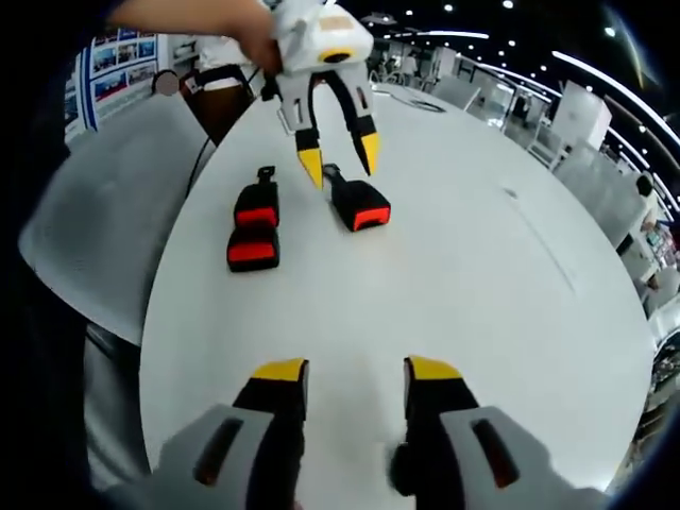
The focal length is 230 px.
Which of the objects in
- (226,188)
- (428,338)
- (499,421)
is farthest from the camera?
(226,188)

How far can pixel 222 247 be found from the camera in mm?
227

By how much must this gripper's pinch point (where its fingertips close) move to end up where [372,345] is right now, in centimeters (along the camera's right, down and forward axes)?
(1.7, 0.8, 5.0)

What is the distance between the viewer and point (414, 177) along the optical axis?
13.66 inches

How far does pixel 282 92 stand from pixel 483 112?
19.765 ft

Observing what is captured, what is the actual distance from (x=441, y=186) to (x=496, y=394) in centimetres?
31.6

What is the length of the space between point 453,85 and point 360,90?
5.439 feet

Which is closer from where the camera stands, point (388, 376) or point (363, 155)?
point (388, 376)

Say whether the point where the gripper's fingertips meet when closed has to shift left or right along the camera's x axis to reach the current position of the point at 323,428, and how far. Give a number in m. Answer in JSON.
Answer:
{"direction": "left", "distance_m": 0.021}

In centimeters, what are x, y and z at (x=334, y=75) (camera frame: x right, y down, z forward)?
(-1.3, -18.7, 17.1)

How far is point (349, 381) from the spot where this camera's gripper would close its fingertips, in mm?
43

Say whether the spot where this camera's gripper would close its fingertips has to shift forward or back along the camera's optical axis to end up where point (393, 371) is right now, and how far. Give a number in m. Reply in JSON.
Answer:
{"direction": "forward", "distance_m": 0.037}

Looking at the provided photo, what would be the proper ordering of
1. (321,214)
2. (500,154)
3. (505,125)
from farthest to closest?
(505,125)
(500,154)
(321,214)

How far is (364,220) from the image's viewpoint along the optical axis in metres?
0.24

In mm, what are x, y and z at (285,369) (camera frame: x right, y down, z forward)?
(-29, 50, 93)

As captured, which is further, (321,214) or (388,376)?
(321,214)

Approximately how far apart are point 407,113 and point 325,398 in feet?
2.80

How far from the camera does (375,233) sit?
25.5cm

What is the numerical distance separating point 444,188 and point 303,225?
242 mm

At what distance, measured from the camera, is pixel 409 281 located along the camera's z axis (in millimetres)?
217

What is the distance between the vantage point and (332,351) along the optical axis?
0.558ft

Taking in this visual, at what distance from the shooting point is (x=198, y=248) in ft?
0.73

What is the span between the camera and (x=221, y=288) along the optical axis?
7.70 inches

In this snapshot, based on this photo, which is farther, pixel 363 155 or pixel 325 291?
pixel 363 155

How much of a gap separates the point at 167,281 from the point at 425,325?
0.897 feet

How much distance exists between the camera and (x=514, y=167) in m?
0.49

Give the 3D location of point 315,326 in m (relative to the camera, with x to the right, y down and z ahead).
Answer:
(-0.027, 0.055, 0.182)
